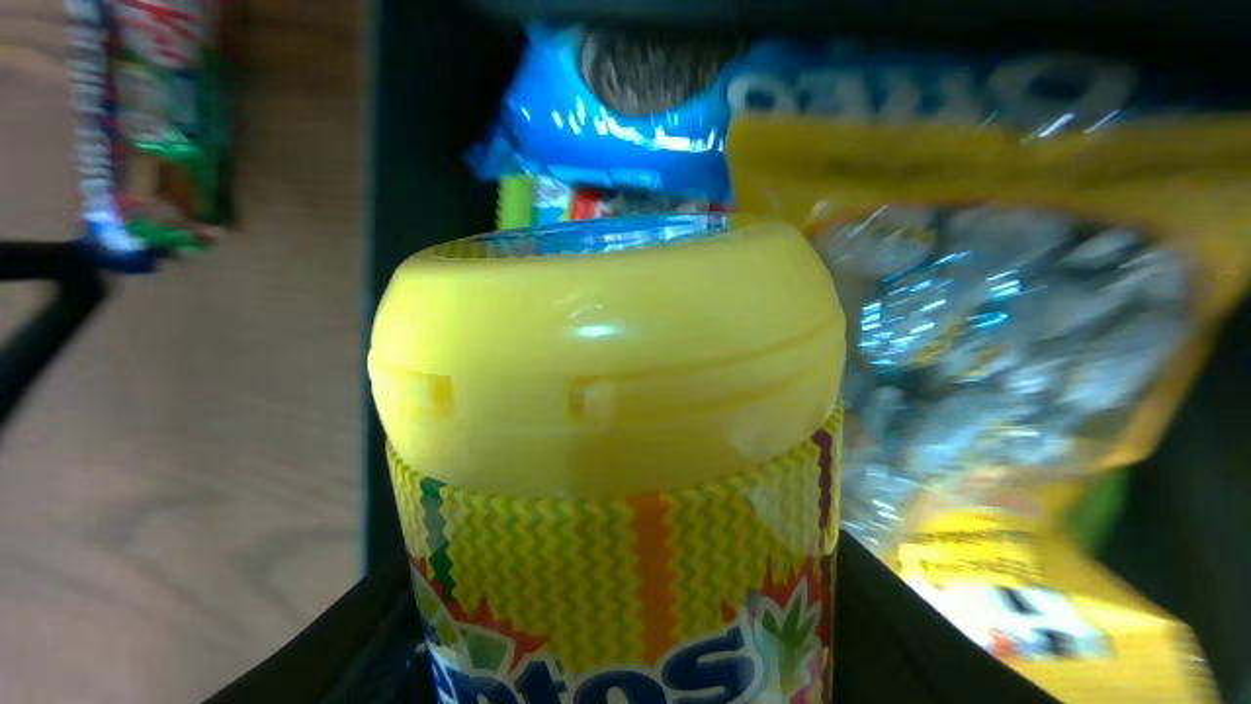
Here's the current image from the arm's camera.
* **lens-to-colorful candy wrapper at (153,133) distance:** 23.1 cm
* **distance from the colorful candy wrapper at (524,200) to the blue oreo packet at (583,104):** 3.8 cm
